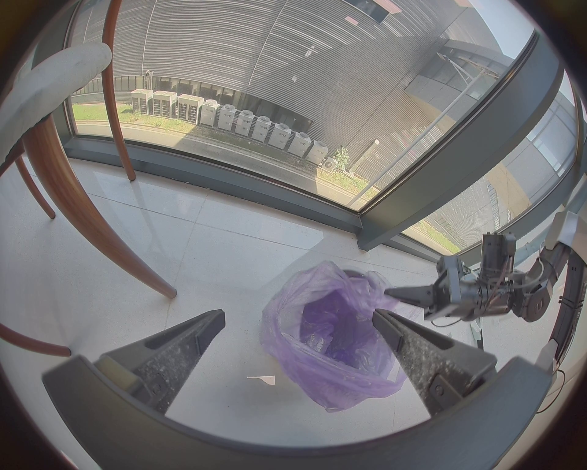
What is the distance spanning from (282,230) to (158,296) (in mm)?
399

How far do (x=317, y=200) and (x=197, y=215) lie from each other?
0.429 m

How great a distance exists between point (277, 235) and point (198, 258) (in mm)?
248

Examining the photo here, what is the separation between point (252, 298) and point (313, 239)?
0.972 feet

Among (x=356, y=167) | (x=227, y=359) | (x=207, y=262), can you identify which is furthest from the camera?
(x=356, y=167)

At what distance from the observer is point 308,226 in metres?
0.591

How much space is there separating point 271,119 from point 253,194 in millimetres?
241

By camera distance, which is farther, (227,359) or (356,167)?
(356,167)

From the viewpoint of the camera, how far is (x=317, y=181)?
0.579 meters

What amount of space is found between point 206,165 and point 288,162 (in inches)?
10.87

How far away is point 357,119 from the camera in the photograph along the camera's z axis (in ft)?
1.251

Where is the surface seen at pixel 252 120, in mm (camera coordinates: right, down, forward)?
(-121, -349, 413)

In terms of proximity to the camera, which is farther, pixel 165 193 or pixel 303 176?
pixel 303 176

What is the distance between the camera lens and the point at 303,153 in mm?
491

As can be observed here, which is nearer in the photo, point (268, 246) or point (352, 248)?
point (268, 246)

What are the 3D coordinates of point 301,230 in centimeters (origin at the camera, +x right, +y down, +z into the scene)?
(3.3, -1.8, 56.9)

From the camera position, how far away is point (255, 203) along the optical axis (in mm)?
532

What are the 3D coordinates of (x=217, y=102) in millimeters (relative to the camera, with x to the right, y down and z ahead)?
(-231, -404, 368)

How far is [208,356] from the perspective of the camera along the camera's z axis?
10.83 inches

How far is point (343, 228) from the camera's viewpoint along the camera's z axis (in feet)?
2.167

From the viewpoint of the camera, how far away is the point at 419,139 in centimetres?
39.1

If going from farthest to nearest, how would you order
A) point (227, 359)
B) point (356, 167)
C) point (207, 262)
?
1. point (356, 167)
2. point (207, 262)
3. point (227, 359)

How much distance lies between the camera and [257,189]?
1.658 ft
